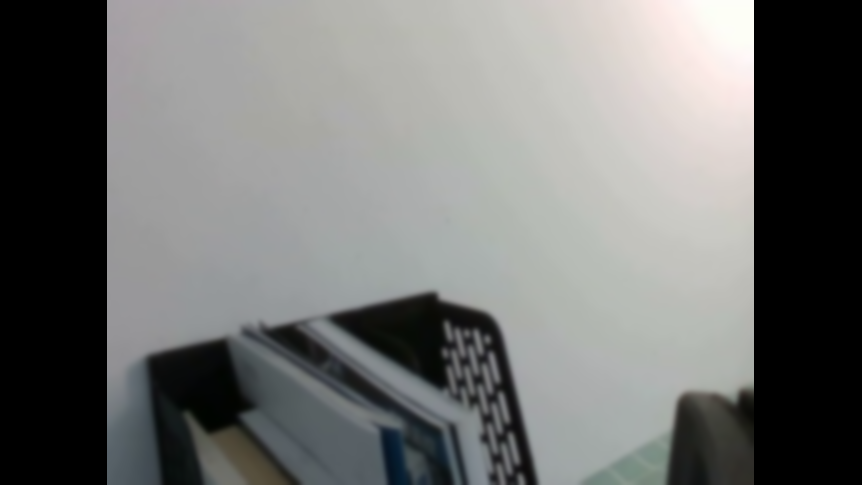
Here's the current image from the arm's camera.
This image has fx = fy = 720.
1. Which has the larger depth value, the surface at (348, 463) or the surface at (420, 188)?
The more distant is the surface at (420, 188).
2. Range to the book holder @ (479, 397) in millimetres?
The depth is 545mm.
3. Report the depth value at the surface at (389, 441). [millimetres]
Looks like 320mm.
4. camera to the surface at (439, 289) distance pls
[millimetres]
Its depth is about 585mm.
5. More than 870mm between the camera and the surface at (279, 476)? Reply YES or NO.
NO
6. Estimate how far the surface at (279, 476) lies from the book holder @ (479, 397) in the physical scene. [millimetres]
approx 200mm
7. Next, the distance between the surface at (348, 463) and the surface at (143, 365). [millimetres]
They're about 184mm apart.
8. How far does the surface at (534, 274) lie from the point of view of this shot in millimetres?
Maybe 646mm.
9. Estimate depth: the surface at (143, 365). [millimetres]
It's about 461mm away.
